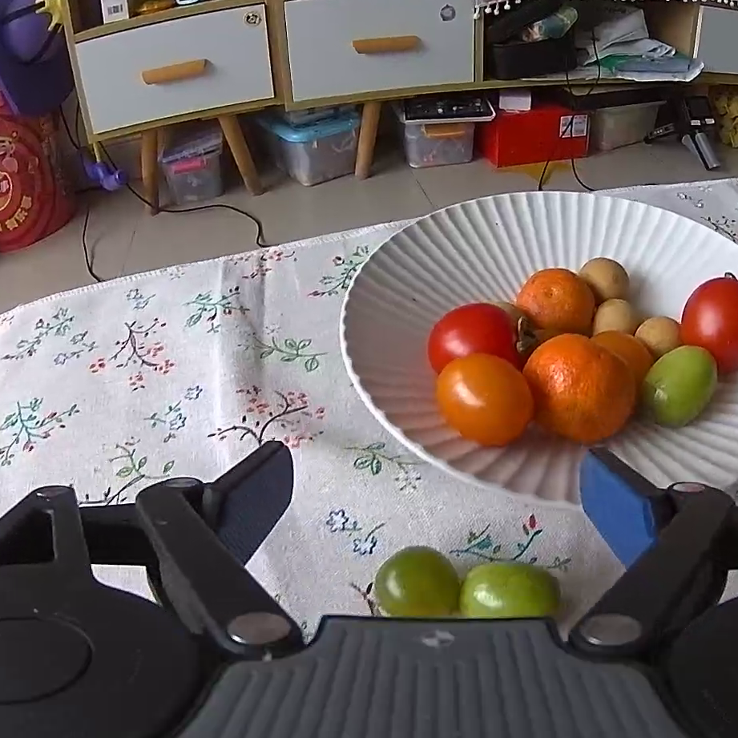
Prompt: If the robot kept only the left half of the image, would the orange tomato at 483,393 still be visible?
Response: no

Prompt: Would the red bucket at 6,154 take up more room on the table than the orange tomato at 483,393?
Response: yes

